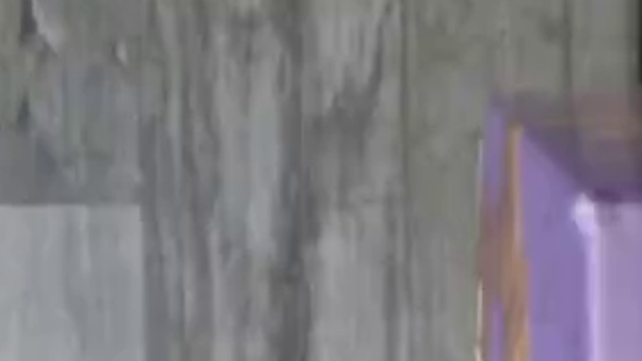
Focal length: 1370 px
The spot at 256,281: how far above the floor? 0.0cm
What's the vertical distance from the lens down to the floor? 39.6cm
